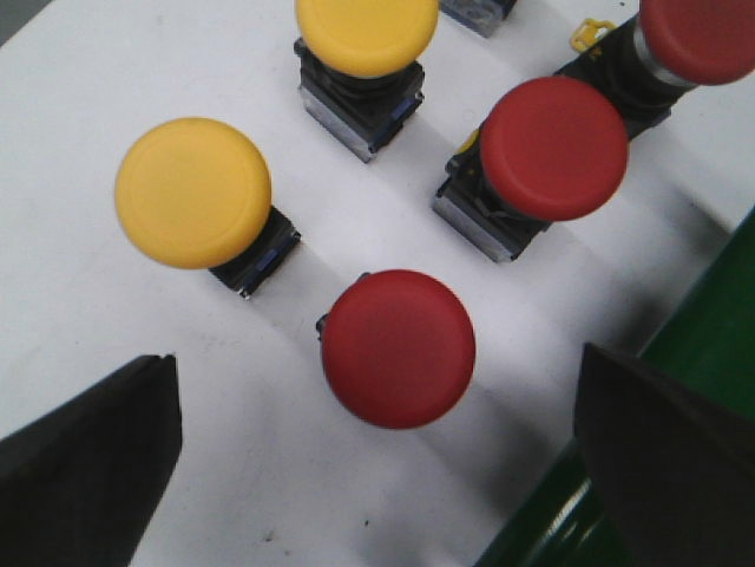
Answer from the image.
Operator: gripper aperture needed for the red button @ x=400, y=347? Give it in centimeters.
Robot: ~3.8 centimeters.
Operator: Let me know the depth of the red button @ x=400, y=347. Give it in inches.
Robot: ~5.5 inches.
